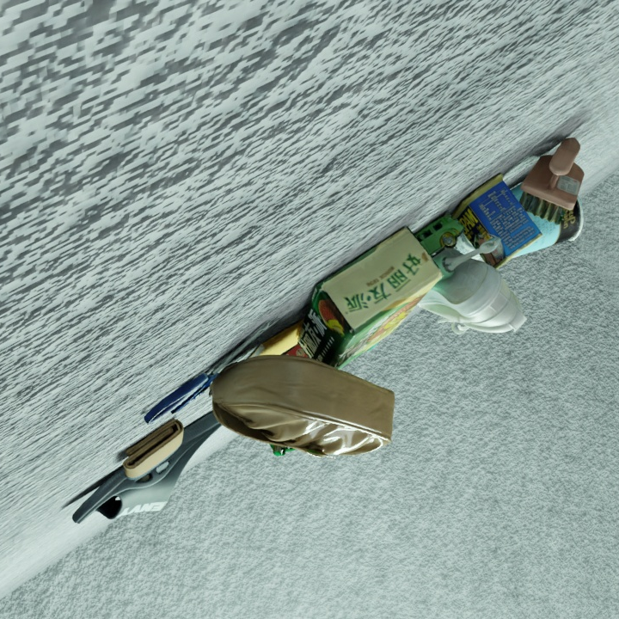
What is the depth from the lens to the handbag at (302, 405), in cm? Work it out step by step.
Opposite edges: (212, 383), (393, 425)
Actual size across the line of sight ≈ 20.3 cm
Apparent size = √((393 − 212)² + (425 − 383)²) = 186 px
Focal length ≈ 790 px
Depth = focal length × actual size ÷ apparent size = 790 × 20.3 ÷ 186 = 86.2 cm
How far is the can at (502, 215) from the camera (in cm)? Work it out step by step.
Opposite edges: (472, 192), (516, 254)
Actual size across the line of sight ≈ 8.8 cm
Apparent size = √((516 − 472)² + (254 − 192)²) = 76 px
Depth = focal length × actual size ÷ apparent size = 790 × 8.8 ÷ 76 = 91.5 cm
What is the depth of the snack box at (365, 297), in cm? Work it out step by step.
Opposite edges: (290, 354), (432, 259)
Actual size across the line of sight ≈ 18.6 cm
Apparent size = √((432 − 290)² + (354 − 259)²) = 171 px
Depth = focal length × actual size ÷ apparent size = 790 × 18.6 ÷ 171 = 85.9 cm
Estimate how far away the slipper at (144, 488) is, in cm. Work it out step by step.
Opposite edges: (73, 517), (220, 425)
Actual size across the line of sight ≈ 26.3 cm
Apparent size = √((220 − 73)² + (517 − 425)²) = 173 px
Depth = focal length × actual size ÷ apparent size = 790 × 26.3 ÷ 173 = 120.1 cm
